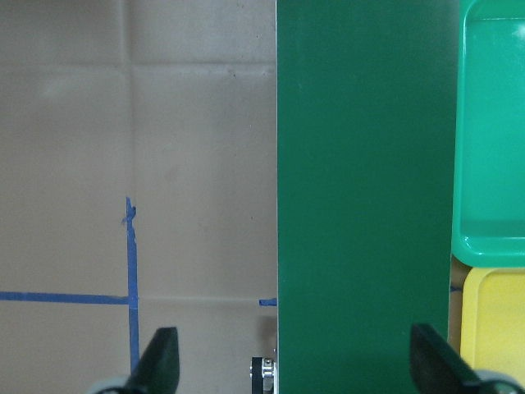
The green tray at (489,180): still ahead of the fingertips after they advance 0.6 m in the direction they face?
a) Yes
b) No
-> b)
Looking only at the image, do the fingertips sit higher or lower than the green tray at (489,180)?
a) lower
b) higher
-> a)
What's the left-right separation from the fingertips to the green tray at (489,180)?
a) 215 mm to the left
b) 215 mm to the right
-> b)
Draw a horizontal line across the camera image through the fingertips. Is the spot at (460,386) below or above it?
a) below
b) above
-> a)
